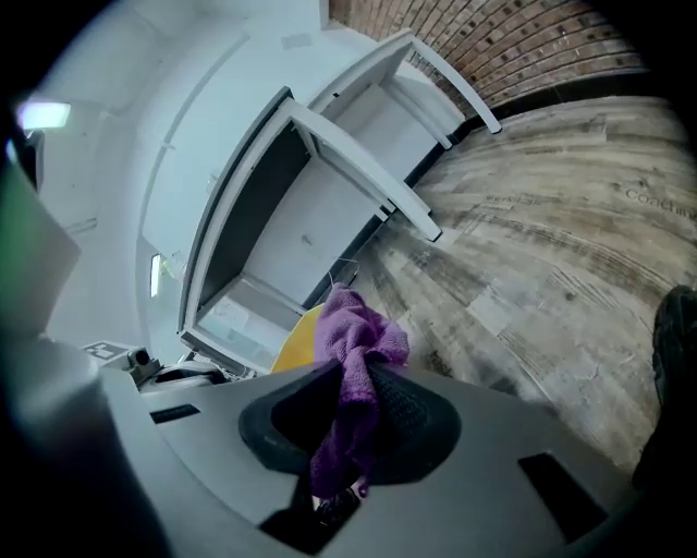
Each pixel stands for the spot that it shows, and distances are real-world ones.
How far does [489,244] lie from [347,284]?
0.83 meters

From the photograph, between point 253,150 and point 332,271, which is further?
point 332,271

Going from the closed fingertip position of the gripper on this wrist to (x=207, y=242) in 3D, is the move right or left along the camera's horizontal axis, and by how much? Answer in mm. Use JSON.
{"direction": "left", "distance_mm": 550}

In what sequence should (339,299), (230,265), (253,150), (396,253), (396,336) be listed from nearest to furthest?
(396,336) < (339,299) < (253,150) < (396,253) < (230,265)

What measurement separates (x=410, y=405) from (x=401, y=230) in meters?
0.95

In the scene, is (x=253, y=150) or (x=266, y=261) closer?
(x=253, y=150)

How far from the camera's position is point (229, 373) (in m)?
1.87

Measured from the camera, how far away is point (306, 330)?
334mm

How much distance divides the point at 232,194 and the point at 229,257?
569 millimetres

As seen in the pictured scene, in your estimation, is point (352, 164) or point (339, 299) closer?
point (339, 299)

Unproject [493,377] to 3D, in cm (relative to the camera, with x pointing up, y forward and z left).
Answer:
(-17.4, 21.6, -25.4)

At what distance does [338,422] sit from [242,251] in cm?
124.6

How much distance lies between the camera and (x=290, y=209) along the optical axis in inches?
45.31

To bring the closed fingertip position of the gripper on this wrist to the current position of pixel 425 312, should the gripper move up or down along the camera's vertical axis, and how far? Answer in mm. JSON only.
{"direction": "down", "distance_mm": 38}

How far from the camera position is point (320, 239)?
4.230ft

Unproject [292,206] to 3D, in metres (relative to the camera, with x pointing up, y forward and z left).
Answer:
(0.564, 1.142, 0.456)

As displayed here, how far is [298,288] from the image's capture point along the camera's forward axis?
1.46 metres

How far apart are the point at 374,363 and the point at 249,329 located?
1.46 m

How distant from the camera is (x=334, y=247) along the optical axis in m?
1.33

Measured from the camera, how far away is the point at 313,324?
0.33m

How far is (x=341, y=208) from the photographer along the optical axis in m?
1.20

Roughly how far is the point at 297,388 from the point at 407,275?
612 millimetres

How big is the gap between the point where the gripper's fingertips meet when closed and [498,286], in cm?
39.5

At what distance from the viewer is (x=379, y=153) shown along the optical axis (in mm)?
1035

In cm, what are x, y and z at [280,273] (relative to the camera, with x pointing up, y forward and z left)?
(7.0, 136.9, 63.2)

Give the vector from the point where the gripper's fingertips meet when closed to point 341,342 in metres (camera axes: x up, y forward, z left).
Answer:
(0.007, 0.010, 0.001)

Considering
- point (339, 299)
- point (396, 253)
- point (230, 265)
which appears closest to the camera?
point (339, 299)
